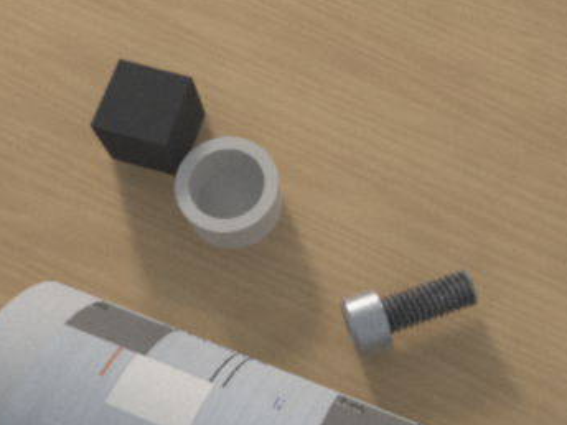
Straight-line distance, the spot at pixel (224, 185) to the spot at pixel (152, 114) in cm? 3.3
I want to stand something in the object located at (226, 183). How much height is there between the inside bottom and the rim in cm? 1.5
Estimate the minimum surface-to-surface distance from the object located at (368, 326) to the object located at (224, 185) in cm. 3.4
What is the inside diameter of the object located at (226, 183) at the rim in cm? 2.3
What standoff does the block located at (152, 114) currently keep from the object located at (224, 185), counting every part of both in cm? 0.4
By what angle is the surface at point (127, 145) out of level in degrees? 90
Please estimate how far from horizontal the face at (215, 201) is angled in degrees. 0
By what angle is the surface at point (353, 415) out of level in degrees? 55
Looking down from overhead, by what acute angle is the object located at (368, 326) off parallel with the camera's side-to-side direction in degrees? 18
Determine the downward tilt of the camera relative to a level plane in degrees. 68
